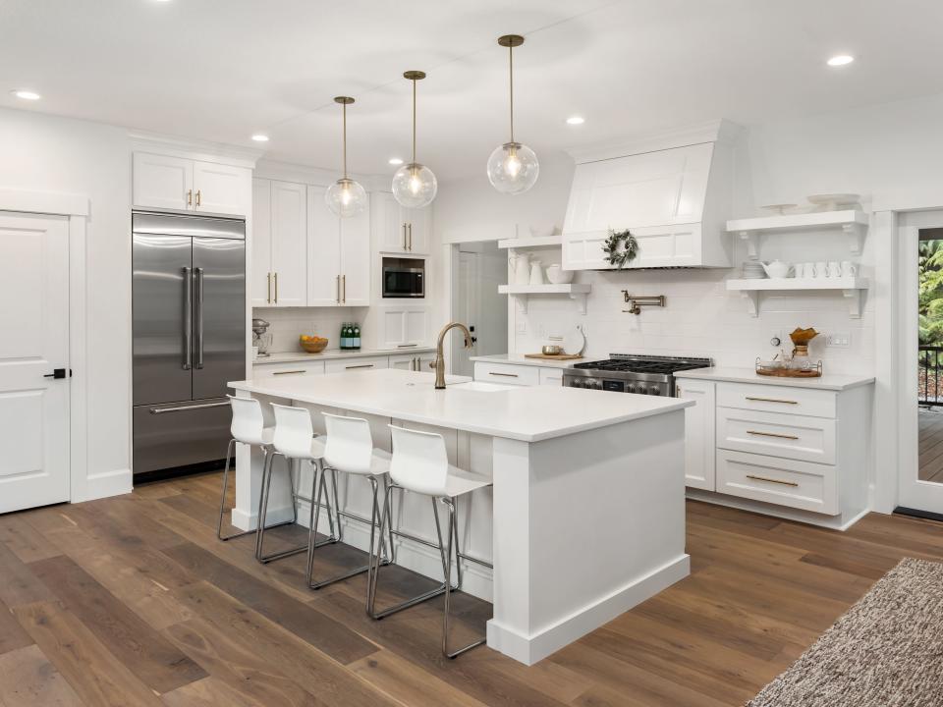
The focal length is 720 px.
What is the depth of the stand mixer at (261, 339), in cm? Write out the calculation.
Edge pixels: (261, 318), (261, 356)
Real span ≈ 34.1 cm
Span in pixels = 356 - 318 = 38 px
Depth = focal length · real span / span in pixels = 720 · 34.1 / 38 = 646.1 cm
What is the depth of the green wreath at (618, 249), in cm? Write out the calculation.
Edge pixels: (620, 230), (620, 269)
Real span ≈ 29.1 cm
Span in pixels = 269 - 230 = 39 px
Depth = focal length · real span / span in pixels = 720 · 29.1 / 39 = 537.2 cm
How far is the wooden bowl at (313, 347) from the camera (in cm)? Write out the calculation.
Edge pixels: (299, 346), (327, 344)
Real span ≈ 26.5 cm
Span in pixels = √((327 - 299)² + (346 - 344)²) = 28 px
Depth = focal length · real span / span in pixels = 720 · 26.5 / 28 = 681.4 cm
